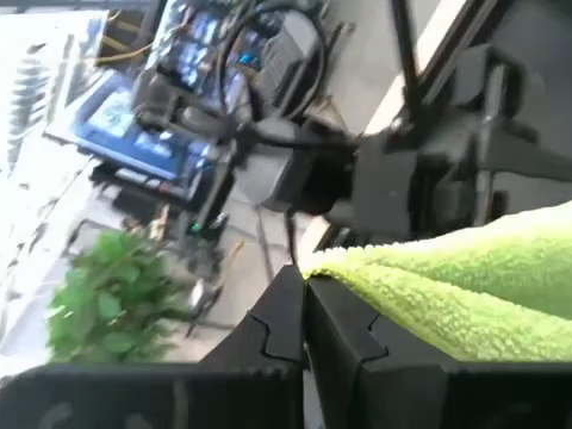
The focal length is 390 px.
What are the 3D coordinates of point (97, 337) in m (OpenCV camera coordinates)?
(-0.241, 0.157, 0.477)

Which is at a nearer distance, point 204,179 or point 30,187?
point 204,179

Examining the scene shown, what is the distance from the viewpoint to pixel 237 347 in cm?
6.2

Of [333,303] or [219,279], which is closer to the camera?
[333,303]

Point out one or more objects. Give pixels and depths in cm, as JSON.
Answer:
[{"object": "towel", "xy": [360, 273], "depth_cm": 10.0}]

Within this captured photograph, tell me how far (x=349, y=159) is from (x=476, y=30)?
0.404 metres

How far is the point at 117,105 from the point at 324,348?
1.536 metres

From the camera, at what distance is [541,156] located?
21.2cm

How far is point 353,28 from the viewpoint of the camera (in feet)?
11.199

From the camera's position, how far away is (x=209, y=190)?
1363 millimetres

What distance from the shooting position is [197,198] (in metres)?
1.380

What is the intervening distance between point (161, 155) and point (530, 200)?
1.156 meters

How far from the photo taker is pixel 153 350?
51.4 cm

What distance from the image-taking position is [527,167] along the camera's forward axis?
0.706 feet

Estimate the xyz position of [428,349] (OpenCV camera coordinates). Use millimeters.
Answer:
(23, 22, 63)

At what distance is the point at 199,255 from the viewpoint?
5.039 m

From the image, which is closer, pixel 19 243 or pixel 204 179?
pixel 204 179

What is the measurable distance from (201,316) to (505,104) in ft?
15.339
